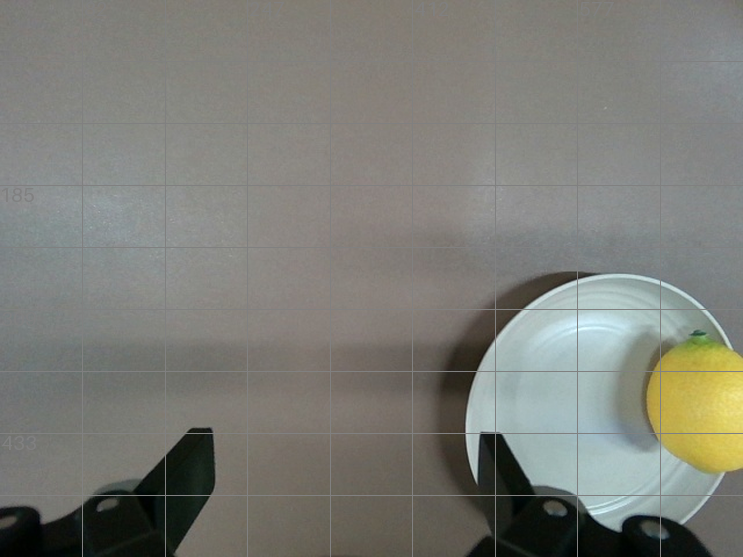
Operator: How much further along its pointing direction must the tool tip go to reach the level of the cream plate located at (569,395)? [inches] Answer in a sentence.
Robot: To be level with the cream plate located at (569,395), the gripper must still advance 5.9 inches.
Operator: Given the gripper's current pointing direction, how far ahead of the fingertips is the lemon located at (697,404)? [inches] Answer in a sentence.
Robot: The forward distance from the fingertips along the approach axis to the lemon located at (697,404) is 4.3 inches.
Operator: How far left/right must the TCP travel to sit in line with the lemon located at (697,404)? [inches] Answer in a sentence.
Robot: Measured sideways from the fingers, the position of the lemon located at (697,404) is 8.2 inches right.
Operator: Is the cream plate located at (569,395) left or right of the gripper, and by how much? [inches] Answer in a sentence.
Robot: Measured left/right from the fingertips, the cream plate located at (569,395) sits 5.8 inches right.
